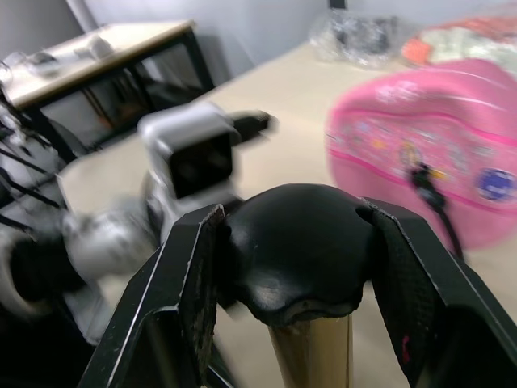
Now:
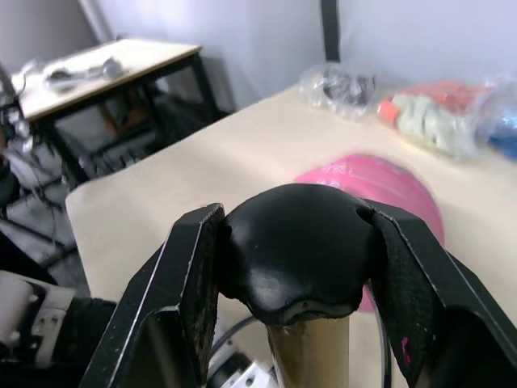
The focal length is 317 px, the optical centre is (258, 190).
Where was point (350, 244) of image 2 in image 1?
on the gripper
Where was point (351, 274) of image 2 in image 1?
on the gripper
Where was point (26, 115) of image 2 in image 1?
[11, 102]
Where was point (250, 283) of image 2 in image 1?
on the gripper
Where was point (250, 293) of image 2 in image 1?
on the gripper
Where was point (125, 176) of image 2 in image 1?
[123, 150]
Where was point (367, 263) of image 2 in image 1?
on the gripper
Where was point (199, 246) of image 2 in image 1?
on the gripper
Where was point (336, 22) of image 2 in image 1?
out of view
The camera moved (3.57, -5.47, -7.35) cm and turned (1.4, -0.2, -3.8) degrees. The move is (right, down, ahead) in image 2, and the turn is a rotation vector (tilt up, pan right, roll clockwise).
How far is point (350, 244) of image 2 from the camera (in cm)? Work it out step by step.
In image 1: it moves with the camera, so can't triangulate
Depth by eye ≈ 7.6 cm
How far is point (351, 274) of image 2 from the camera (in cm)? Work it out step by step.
In image 1: it moves with the camera, so can't triangulate
Depth by eye ≈ 7.1 cm
